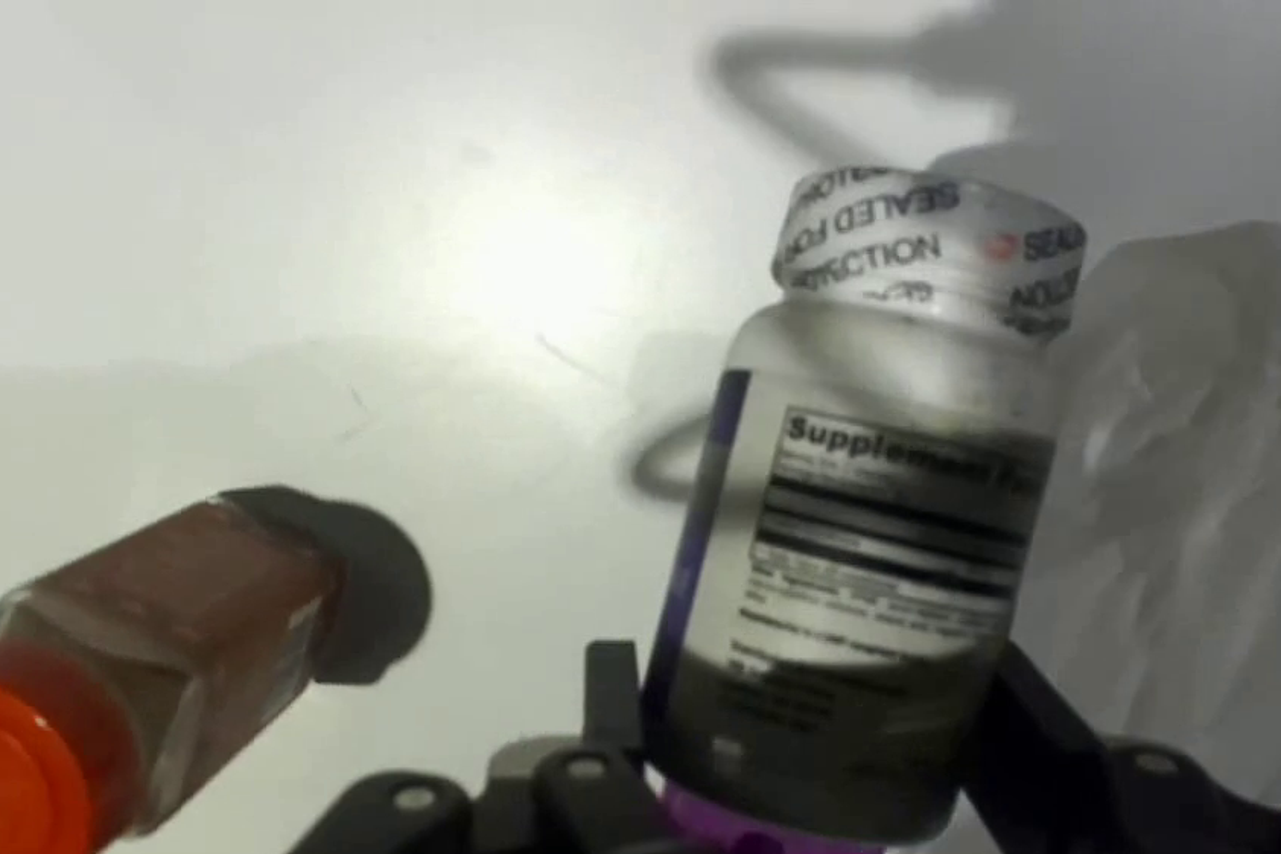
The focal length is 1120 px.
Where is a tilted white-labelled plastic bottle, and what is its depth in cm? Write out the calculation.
Position in the image: (867, 519)
Edges: (784, 827), (946, 177)
Size in pixels = √((946 - 784)² + (827 - 177)²) = 670 px
True size ≈ 8.4 cm
Distance = focal length · true size / size in pixels = 1120 · 8.4 / 670 = 14.0 cm
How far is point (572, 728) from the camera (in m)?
0.287
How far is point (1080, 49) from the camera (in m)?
0.220
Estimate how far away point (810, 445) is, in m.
0.138
